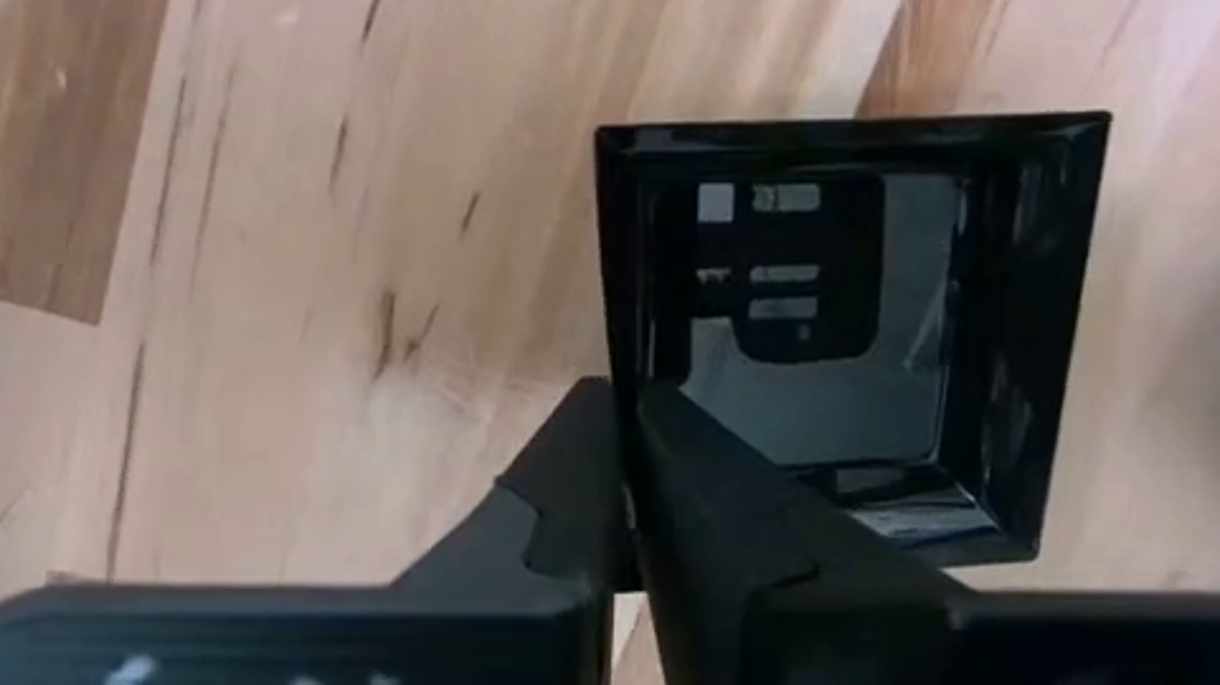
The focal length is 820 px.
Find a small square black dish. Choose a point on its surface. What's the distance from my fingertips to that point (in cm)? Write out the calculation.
Where the fingertips would meet: at (634, 424), depth ≈ 11.0 cm
Small square black dish: at (848, 257), depth ≈ 10.8 cm
Ahead = object depth − fingertip depth = 10.8 − 11.0 = -0.2 cm
Right of the fingertips ≈ 2.8 cm
Down from the fingertips ≈ -2.2 cm
Total distance = √(ahead² + right² + down²) = √((-0.2)² + 2.8² + (-2.2)²) = 3.6 cm
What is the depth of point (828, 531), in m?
0.067
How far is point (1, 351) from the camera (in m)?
0.109
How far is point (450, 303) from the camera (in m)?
0.113
